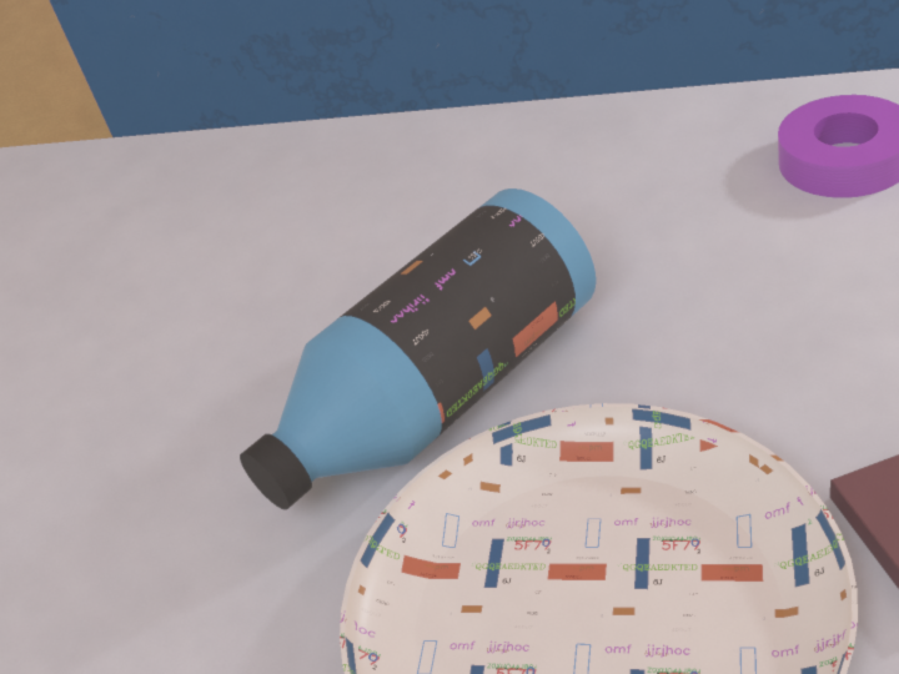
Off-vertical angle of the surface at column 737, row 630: 90°
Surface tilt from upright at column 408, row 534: 57°
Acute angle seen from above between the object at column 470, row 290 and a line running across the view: 46°
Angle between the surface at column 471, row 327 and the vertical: 34°
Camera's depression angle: 40°
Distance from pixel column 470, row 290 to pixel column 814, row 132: 23cm
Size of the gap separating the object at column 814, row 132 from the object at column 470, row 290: 14cm
